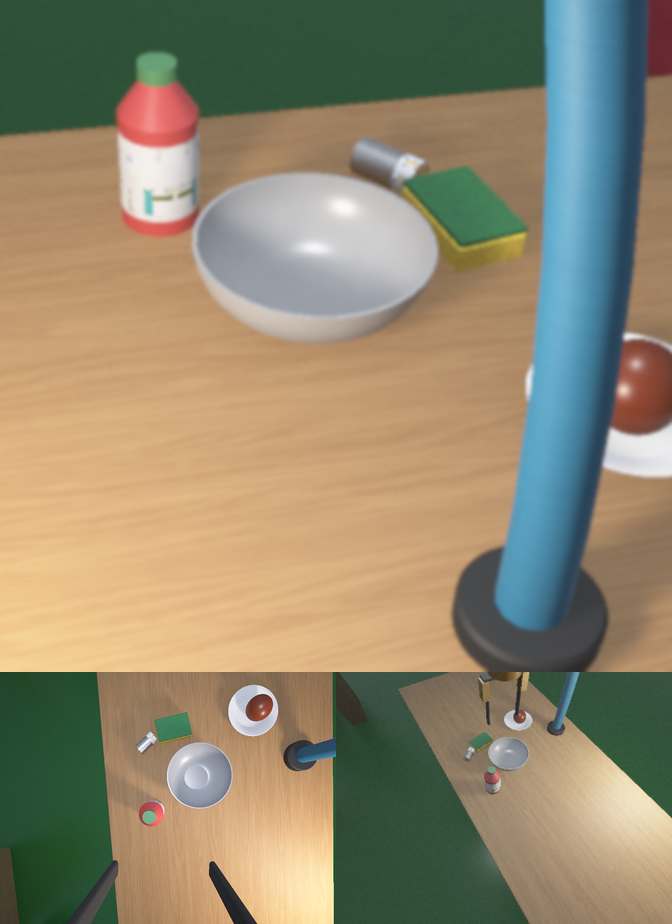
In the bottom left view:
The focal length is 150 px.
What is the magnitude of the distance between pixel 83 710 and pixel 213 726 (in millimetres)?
1341

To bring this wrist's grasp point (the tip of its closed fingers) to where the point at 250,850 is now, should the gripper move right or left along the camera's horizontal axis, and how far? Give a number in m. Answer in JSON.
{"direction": "right", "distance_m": 0.268}

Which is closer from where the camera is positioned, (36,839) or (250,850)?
(250,850)

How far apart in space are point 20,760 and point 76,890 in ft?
4.186

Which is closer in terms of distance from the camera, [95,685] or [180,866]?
[180,866]

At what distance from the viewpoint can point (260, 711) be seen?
16.09 inches

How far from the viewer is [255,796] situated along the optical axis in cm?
48.4

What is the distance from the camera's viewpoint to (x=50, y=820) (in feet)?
4.570

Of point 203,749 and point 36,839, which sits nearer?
point 203,749

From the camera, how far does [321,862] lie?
495 millimetres

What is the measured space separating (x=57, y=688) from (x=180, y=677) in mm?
1437

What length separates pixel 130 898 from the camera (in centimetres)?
50.3

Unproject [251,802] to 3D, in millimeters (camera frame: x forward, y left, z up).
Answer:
(485, -263, -14)

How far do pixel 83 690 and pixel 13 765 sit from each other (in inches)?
35.70

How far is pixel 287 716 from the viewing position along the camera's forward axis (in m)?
0.470

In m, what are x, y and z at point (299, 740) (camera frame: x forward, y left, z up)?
(0.474, -0.403, 0.178)

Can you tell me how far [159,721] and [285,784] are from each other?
0.431 metres

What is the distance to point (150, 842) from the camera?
0.493 m

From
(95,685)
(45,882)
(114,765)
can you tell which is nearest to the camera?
(114,765)

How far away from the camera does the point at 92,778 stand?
1371mm

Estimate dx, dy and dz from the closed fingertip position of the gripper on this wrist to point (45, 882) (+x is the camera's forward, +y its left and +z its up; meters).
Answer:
(1.293, 1.133, -0.722)

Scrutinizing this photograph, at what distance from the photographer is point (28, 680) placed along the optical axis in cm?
132.6

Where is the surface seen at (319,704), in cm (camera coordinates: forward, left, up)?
(46.8, -46.0, 28.2)

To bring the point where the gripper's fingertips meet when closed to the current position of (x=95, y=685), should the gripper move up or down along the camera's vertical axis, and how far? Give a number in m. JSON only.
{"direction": "up", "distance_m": 1.028}

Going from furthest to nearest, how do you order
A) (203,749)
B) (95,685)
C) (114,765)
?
(95,685), (114,765), (203,749)

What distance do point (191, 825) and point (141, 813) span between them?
0.186 metres

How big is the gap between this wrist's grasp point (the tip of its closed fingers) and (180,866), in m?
0.400
